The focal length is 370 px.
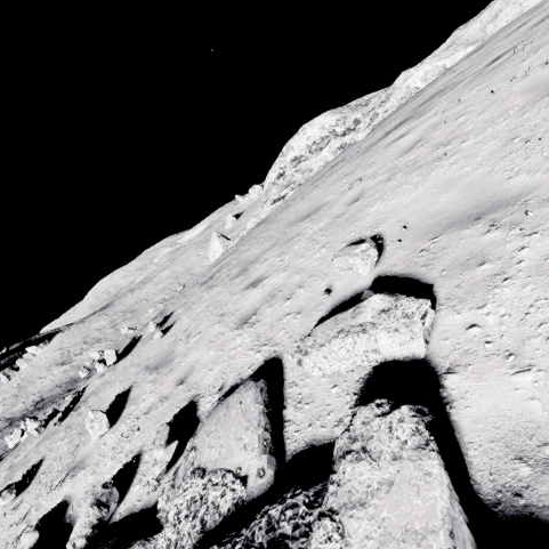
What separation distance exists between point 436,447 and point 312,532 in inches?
33.5

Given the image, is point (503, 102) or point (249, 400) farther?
point (503, 102)

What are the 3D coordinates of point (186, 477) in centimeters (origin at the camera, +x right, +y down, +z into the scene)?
(-81, 187, 339)

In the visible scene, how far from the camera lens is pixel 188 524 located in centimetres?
294

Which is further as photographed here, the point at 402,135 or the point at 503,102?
the point at 402,135

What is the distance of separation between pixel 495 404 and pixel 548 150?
2.99 metres

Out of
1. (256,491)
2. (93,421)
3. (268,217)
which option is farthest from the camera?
(268,217)

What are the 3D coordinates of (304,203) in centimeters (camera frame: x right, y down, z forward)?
(70, -166, 852)

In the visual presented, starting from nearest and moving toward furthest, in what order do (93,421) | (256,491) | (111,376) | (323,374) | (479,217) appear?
(256,491)
(323,374)
(479,217)
(93,421)
(111,376)

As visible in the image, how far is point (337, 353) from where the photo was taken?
320 cm

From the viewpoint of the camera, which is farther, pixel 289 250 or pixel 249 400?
pixel 289 250

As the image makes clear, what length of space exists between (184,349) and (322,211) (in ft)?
12.2

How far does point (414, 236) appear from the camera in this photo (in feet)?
14.1

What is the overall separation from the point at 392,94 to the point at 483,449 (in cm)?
1303

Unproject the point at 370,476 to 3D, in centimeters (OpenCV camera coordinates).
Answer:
(55, 115, 206)

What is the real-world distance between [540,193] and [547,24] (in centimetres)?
576

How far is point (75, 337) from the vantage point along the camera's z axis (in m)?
72.3

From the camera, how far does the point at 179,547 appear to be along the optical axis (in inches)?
112

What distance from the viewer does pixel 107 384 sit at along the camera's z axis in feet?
28.0

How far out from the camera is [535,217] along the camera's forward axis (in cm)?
320

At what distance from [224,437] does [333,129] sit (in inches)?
526

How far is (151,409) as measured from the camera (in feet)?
19.0

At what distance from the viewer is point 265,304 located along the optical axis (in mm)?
5740
